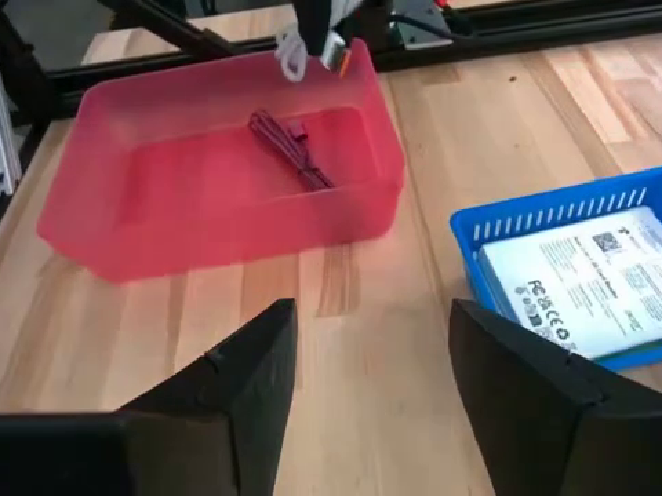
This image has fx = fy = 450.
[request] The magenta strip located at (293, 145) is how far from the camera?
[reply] About 39.5 centimeters
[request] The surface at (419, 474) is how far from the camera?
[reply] About 24.5 centimeters
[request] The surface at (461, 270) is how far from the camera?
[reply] About 31.8 centimeters
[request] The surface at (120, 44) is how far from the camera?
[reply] About 57.1 centimeters
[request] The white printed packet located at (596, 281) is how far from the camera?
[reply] About 26.0 centimeters
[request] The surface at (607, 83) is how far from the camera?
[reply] About 41.4 centimeters
